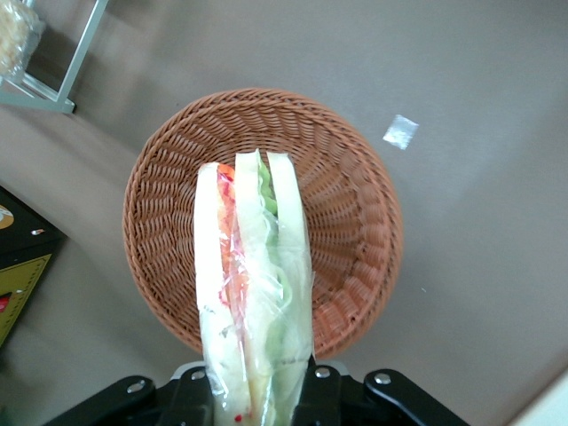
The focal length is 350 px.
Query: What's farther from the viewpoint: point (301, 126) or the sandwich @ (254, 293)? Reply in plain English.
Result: Point (301, 126), by depth.
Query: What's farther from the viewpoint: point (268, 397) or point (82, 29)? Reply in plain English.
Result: Point (82, 29), by depth.
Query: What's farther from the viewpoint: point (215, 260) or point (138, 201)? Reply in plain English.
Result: Point (138, 201), by depth.
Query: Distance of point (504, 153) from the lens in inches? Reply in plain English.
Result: Roughly 14 in.
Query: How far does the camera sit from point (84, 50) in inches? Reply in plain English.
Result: The camera is 16 in from point (84, 50).
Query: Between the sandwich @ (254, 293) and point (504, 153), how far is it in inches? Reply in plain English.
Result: It comes to 14 in.
